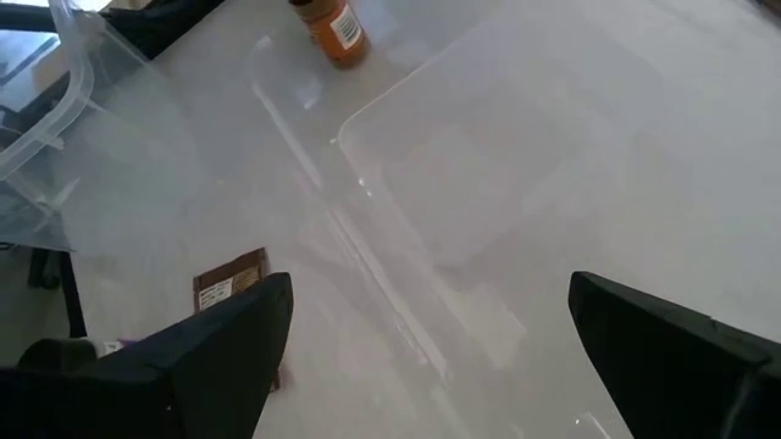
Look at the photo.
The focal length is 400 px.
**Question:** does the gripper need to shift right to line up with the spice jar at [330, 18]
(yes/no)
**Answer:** no

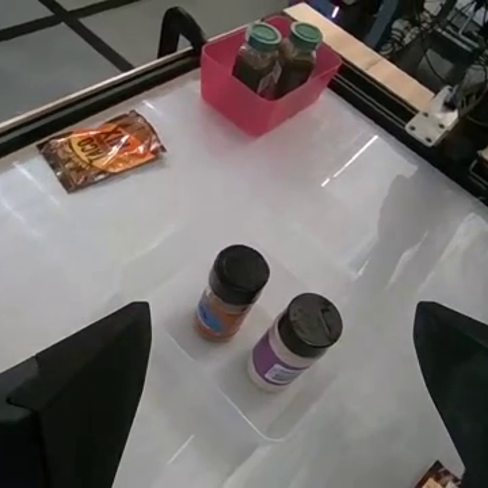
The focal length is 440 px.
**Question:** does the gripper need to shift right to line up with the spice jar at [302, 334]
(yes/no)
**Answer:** yes

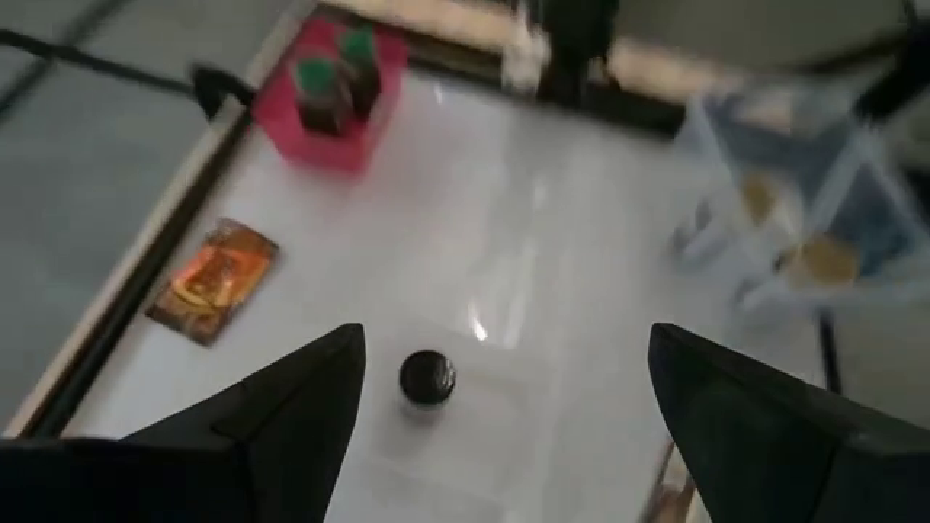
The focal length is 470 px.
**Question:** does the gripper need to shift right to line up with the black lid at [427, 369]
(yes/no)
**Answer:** no

